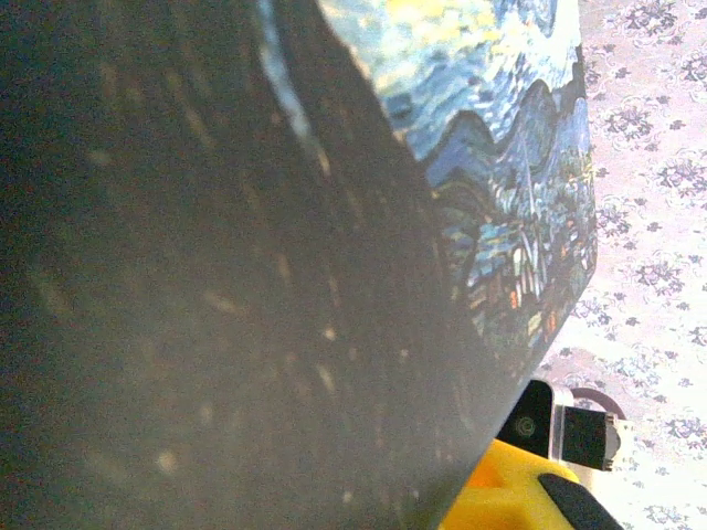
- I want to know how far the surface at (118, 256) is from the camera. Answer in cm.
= 3.3
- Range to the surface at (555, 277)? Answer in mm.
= 90
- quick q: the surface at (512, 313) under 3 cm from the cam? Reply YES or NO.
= NO
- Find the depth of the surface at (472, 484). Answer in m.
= 0.063
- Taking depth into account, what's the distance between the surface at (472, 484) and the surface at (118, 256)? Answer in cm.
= 5.7
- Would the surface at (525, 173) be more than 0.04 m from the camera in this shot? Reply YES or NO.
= YES
